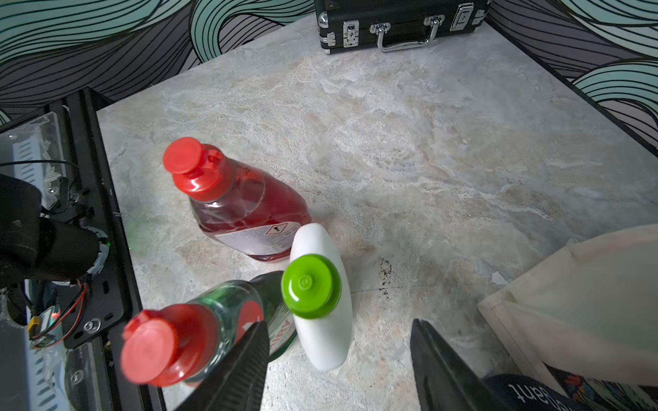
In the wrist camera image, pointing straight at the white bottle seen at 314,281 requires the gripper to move up.
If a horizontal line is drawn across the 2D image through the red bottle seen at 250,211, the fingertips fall below it.
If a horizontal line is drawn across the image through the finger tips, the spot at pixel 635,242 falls above it.
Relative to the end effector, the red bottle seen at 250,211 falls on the left.
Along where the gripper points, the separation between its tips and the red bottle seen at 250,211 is 3.1 inches.
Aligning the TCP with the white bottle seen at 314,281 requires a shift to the left.
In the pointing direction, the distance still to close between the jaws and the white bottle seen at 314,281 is 0.7 inches.
